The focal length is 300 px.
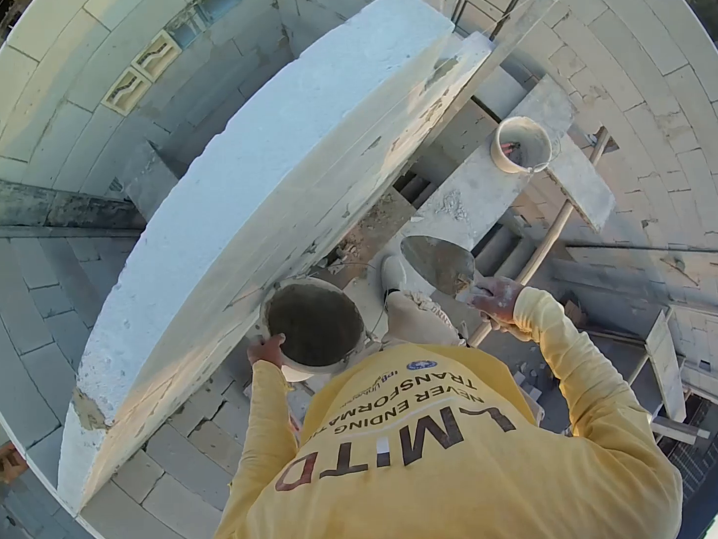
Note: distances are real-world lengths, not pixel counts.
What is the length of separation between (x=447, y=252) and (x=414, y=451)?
399 mm

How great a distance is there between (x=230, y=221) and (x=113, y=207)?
1.769 metres

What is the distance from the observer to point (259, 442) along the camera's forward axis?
16.02 inches

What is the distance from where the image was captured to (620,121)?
3.411 ft

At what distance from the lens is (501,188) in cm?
126.1

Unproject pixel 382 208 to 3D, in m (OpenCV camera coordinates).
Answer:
(0.249, -0.633, 3.097)

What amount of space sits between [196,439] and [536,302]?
47.89 inches

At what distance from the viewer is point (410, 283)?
50.98 inches

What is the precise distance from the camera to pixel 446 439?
0.680 feet

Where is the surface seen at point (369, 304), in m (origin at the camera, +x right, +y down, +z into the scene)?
(0.046, 0.148, 1.292)

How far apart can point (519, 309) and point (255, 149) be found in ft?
1.281

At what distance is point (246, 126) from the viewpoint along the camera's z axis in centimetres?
21.7

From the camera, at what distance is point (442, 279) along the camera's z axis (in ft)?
1.827

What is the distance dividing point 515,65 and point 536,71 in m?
0.141

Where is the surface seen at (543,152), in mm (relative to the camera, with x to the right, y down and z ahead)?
(833, -517, 1107)

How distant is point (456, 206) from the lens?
128.8cm

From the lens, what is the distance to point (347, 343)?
0.834 meters

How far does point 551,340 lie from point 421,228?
99.6 centimetres
